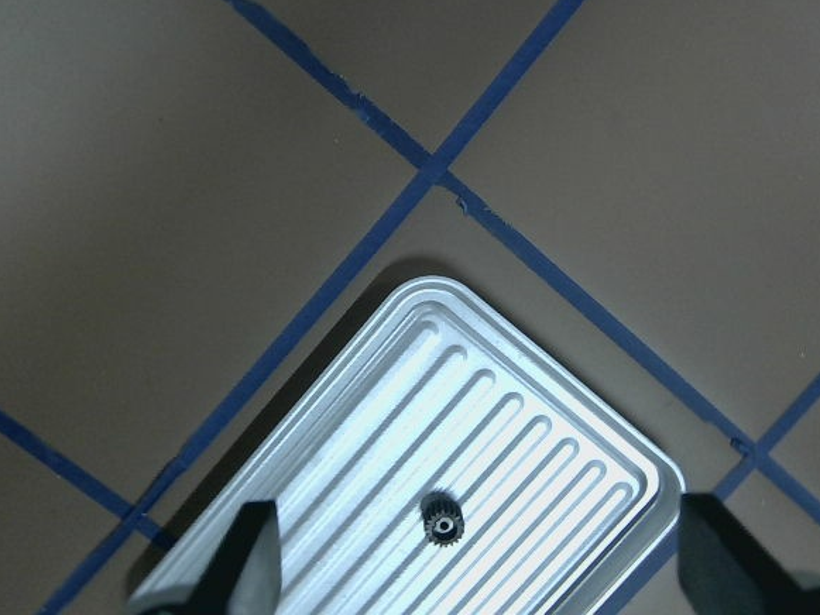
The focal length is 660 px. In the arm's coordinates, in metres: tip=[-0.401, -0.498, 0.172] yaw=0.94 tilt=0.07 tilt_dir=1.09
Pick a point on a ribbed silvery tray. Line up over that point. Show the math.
Ribbed silvery tray: at (565, 375)
Going straight down, the gripper lands at: (425, 354)
Gap right in the picture ≈ 0.071 m
Gap up in the picture ≈ -0.013 m
Picture right, in the arm's axes = (cos(yaw), sin(yaw)) = (cos(0.94), sin(0.94)) = (0.590, 0.808)
Picture up, in the arm's axes = (-sin(yaw), cos(yaw)) = (-0.808, 0.590)
Move = gap right × picture right + gap up × picture up = 0.071 × (0.590, 0.808) + (-0.013) × (-0.808, 0.590) = (0.052, 0.050) m
New position = tip + move = (-0.401, -0.498) + (0.052, 0.050) = (-0.349, -0.448) m
Length of the move = √(0.052² + 0.050²) = 0.072 m
Lined up to begin with (within 0.02 m)? 0.072 ≥ 0.02, so no
